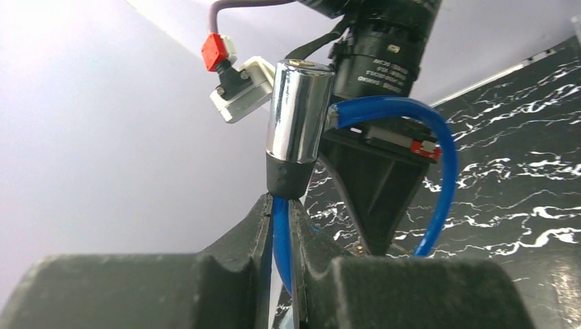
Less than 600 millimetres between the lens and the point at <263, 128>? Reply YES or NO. NO
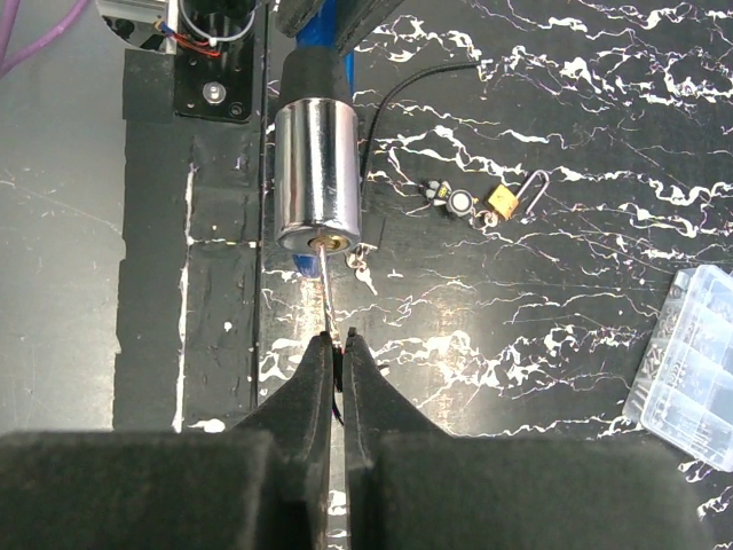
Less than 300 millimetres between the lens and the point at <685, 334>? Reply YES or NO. NO
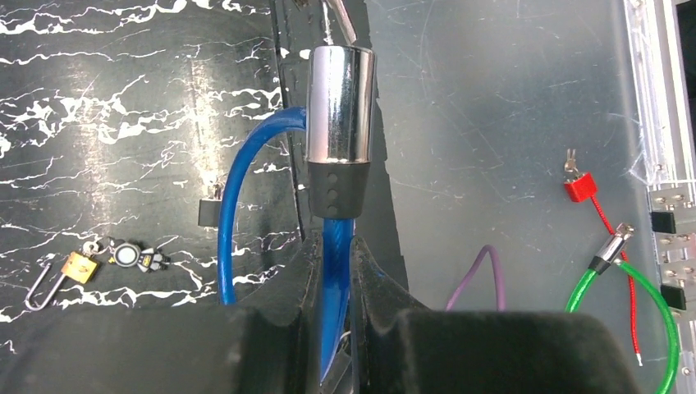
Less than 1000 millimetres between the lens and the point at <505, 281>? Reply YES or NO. YES
